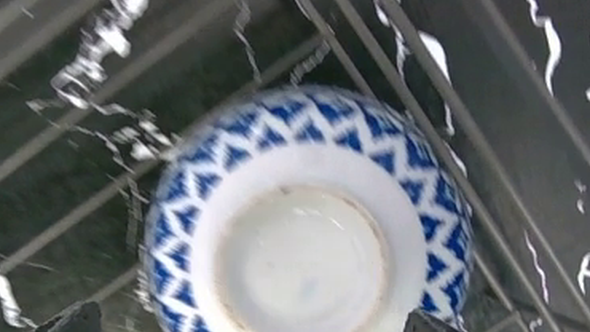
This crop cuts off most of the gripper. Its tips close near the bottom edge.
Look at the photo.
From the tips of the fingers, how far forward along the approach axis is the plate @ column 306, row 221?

3.4 centimeters or so.

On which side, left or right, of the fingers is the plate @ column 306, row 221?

Right!

